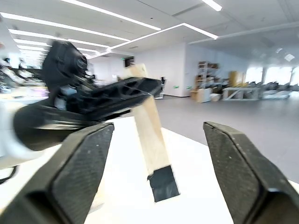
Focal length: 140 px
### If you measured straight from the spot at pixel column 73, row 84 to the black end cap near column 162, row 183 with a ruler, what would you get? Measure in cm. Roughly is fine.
Approx. 14 cm

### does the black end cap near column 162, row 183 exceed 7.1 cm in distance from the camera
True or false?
True

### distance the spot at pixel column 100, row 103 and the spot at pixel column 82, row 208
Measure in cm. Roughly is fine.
Approx. 9 cm

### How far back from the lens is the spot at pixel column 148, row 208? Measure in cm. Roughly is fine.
Approx. 28 cm

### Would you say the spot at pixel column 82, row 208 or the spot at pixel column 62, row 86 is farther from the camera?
The spot at pixel column 62, row 86

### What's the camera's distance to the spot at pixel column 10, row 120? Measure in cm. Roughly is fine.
Approx. 14 cm

